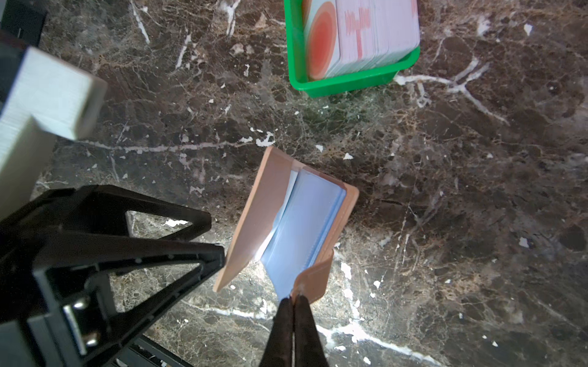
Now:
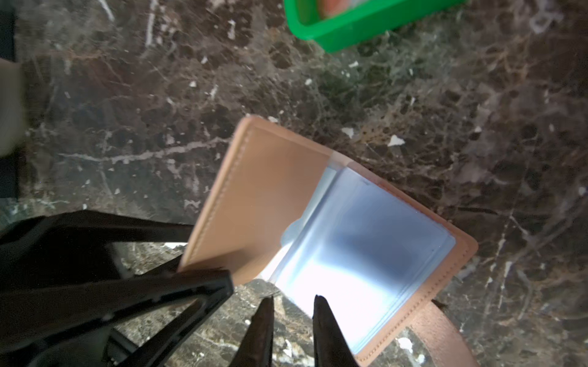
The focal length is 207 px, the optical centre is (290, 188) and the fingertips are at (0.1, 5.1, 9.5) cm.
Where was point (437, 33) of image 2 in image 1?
[373, 98]
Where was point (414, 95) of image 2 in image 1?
[359, 130]
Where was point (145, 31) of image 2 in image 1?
[176, 57]
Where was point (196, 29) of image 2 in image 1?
[219, 64]
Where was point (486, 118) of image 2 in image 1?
[396, 149]
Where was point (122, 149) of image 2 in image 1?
[137, 141]
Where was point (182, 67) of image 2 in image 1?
[204, 87]
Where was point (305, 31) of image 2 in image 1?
[299, 85]
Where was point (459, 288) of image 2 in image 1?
[381, 252]
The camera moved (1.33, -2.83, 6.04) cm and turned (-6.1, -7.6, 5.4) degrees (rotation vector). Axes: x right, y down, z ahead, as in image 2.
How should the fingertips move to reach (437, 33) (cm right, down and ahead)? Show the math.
Same point in image 1: (373, 98)
Lens distortion: small
Corrected for the turn = (373, 98) rotated by (6.1, 7.6, -5.4) degrees = (402, 53)
Shift in x = 402 - 437 = -35 px
Pixels from centre = 402 - 290 = 112 px
Depth = (focal length · move right - pixels from centre · move ahead) / shift = (207 · 1.33 - 112 · 6.04) / (-35) = (275.31 - 676.48) / (-35) = -401.17 / (-35) = 11.5 cm
Right of the camera ≈ 8.2 cm
Down from the camera ≈ -8.1 cm
Offset = (right, down, depth) - fingertips = (8.2, -8.1, 11.5) - (0.1, 5.1, 9.5) = (8.1, -13.2, 2.0) cm
Between the fingers? no
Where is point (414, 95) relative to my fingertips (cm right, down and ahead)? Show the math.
Same point in image 1: (359, 130)
Lens distortion: small
Corrected for the turn = (359, 130) rotated by (6.1, 7.6, -5.4) degrees = (387, 93)
Shift in x = 387 - 414 = -27 px
Pixels from centre = 387 - 290 = 97 px
Depth = (focal length · move right - pixels from centre · move ahead) / shift = (207 · 1.33 - 97 · 6.04) / (-27) = (275.31 - 585.88) / (-27) = -310.57 / (-27) = 11.5 cm
Right of the camera ≈ 6.9 cm
Down from the camera ≈ -4.8 cm
Offset = (right, down, depth) - fingertips = (6.9, -4.8, 11.5) - (0.1, 5.1, 9.5) = (6.8, -9.9, 2.0) cm
Between the fingers? no
